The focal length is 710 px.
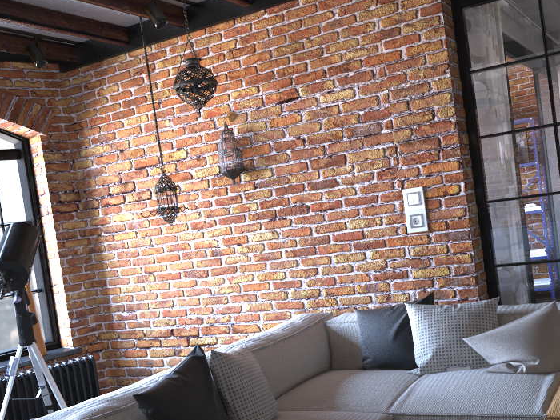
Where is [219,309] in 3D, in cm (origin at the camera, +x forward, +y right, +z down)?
(486, -41, 68)

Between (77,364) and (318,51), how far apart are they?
276 centimetres

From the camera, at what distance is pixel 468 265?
13.0 ft

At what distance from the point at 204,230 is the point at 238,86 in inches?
39.5

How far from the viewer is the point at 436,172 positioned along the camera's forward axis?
402cm

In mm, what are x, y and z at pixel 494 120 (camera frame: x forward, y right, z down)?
(4038, 1224, -509)

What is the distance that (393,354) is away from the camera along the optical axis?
3.62 m

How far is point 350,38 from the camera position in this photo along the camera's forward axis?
13.9 ft

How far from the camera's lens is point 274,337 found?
3.72 meters

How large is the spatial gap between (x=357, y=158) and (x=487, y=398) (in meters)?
1.79

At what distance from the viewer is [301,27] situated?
4411 millimetres

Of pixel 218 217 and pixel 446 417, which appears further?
pixel 218 217

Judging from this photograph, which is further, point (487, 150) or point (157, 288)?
point (157, 288)

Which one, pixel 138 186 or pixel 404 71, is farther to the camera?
pixel 138 186

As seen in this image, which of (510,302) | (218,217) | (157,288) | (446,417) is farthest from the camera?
(157,288)

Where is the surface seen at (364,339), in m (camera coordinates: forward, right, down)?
(3.77, 0.45, 0.70)

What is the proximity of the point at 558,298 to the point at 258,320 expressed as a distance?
189cm

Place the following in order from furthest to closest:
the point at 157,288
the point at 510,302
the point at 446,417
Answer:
the point at 157,288 → the point at 510,302 → the point at 446,417

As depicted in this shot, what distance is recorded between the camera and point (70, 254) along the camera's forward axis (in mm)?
5360

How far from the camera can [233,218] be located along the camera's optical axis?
4.76 meters

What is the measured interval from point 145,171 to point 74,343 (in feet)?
4.60

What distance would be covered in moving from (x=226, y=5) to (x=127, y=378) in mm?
2796

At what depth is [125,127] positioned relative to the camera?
17.0 feet
